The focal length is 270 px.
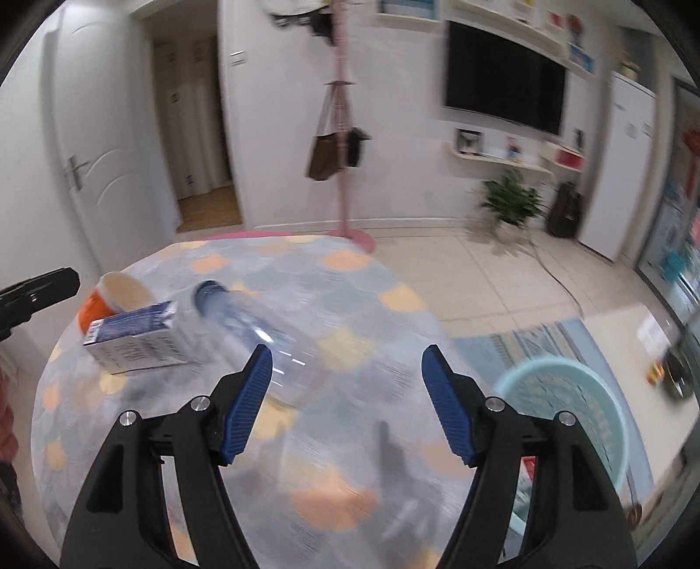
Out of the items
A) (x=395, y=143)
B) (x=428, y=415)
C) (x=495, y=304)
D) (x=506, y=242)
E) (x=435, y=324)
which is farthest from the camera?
(x=506, y=242)

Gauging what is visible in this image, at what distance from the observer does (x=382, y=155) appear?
5.164 feet

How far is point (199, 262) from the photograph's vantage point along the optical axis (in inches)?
13.78

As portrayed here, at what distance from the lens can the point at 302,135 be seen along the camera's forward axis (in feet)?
4.775

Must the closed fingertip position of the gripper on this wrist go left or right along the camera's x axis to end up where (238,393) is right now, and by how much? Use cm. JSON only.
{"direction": "left", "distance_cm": 3.8}

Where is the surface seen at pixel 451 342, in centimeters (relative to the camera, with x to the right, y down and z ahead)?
(9.7, 5.5, 23.9)

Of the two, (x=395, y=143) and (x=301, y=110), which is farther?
(x=395, y=143)

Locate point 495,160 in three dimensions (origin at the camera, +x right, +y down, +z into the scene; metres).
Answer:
(0.991, -0.840, 1.495)

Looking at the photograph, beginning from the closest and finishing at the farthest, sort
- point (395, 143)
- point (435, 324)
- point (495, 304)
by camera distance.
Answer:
1. point (435, 324)
2. point (495, 304)
3. point (395, 143)

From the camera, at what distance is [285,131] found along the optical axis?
4.688 ft

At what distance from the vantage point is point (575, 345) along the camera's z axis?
0.592 metres

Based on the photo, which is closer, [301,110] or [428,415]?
[428,415]

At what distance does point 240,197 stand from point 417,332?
5.850ft

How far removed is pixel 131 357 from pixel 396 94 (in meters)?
1.728

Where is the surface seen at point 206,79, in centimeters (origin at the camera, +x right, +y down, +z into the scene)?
(-160.3, -229.3, 203.6)

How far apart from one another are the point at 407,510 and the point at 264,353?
0.485ft

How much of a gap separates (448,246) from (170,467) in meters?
1.818

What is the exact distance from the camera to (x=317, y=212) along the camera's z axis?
1803 millimetres

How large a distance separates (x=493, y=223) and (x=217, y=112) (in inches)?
126.62

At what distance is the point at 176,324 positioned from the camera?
209 mm

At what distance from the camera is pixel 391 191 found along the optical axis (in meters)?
1.735

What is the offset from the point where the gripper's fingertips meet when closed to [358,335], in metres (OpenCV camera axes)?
(0.008, 0.011, 0.119)

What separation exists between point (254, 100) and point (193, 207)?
5.495ft

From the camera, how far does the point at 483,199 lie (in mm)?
1780

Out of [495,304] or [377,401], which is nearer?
[377,401]

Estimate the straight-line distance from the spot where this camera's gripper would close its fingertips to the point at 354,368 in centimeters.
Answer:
9.9

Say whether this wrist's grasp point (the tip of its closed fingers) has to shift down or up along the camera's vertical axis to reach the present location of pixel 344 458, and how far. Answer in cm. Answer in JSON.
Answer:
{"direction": "down", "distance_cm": 8.9}
